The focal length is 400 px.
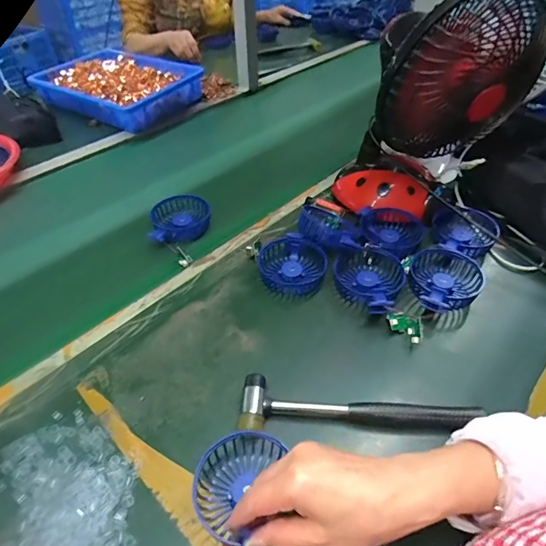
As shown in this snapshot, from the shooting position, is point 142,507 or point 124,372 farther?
point 124,372

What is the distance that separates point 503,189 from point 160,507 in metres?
0.635

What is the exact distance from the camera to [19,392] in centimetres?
42.5

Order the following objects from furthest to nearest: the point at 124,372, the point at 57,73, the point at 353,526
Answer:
the point at 57,73 > the point at 124,372 > the point at 353,526

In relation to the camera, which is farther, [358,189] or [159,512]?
[358,189]

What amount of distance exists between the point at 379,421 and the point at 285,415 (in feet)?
0.304

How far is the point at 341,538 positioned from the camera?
264mm

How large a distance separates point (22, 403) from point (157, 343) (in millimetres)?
144

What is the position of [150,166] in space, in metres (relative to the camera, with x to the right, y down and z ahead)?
(-0.250, -0.218, 0.824)

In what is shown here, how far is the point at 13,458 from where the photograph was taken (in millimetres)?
376

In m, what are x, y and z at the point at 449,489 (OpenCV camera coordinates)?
(0.120, 0.148, 0.275)

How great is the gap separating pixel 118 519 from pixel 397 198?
0.530 meters

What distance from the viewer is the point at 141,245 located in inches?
25.14

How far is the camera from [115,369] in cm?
44.8

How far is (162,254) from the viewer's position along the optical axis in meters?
0.642

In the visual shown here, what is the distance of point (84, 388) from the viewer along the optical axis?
43.0 centimetres

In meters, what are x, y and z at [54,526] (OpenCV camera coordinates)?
(-0.181, 0.209, 0.332)

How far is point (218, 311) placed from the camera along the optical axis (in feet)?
1.665

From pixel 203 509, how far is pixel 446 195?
0.527 metres

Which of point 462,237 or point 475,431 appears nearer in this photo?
point 475,431

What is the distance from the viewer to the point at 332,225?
610 millimetres

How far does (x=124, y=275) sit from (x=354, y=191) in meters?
0.386

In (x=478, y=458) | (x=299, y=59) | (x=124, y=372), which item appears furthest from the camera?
(x=299, y=59)
